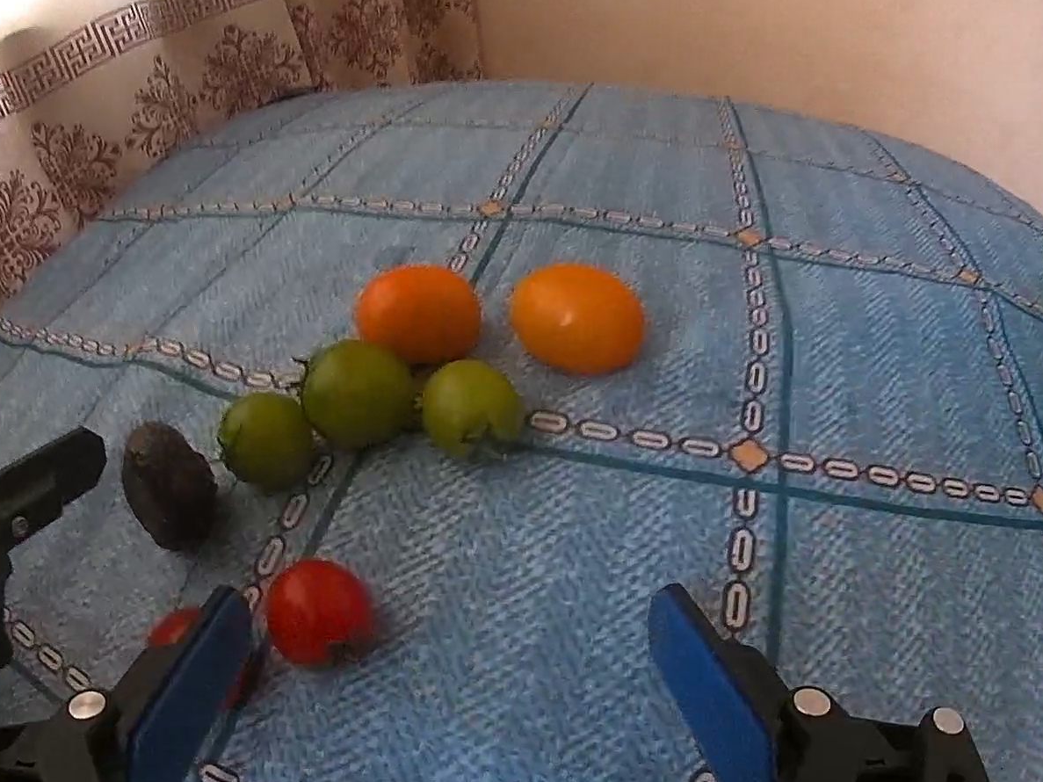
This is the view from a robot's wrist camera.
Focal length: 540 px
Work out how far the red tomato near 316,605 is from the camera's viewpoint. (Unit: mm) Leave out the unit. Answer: 117
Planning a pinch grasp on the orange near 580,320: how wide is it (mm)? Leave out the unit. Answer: 44
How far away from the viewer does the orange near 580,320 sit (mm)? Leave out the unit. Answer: 157
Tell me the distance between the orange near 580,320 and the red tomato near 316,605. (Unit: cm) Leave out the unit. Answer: 11.0
